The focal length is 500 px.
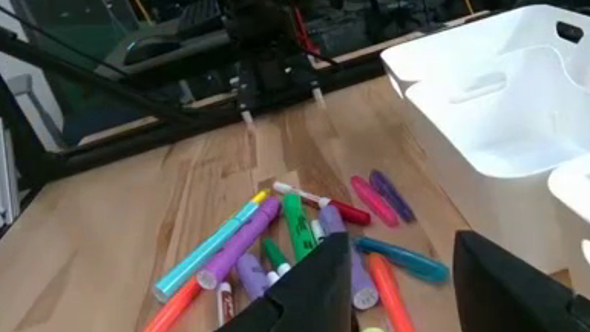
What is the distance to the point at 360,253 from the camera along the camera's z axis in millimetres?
373

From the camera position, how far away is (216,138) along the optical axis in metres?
0.710

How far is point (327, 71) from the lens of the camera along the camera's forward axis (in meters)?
0.757

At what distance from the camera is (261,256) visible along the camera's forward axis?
41.8 centimetres

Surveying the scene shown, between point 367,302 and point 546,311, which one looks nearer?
point 546,311

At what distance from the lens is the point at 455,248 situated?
102 millimetres

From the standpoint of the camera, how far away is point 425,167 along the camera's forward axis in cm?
45.7

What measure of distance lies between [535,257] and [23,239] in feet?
1.834

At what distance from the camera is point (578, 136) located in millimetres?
387

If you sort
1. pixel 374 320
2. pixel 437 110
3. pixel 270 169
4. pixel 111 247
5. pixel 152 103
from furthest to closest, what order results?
1. pixel 152 103
2. pixel 270 169
3. pixel 111 247
4. pixel 437 110
5. pixel 374 320

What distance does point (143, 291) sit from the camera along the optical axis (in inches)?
16.90

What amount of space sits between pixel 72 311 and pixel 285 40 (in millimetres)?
433

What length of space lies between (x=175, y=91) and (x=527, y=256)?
75.9cm

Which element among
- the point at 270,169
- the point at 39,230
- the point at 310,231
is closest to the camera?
the point at 310,231

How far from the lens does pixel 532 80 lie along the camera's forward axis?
1.395ft

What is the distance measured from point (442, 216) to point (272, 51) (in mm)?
412

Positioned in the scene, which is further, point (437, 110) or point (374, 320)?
point (437, 110)

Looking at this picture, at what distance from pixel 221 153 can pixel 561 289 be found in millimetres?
602

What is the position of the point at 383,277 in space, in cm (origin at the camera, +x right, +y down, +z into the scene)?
(6.1, 7.6, 33.3)

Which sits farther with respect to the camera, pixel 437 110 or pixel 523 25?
pixel 523 25

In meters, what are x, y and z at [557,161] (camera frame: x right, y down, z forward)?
(0.218, -0.004, 0.389)

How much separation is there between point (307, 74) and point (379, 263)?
0.439 metres

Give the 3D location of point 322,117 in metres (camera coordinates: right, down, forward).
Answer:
(0.038, -0.064, 0.655)
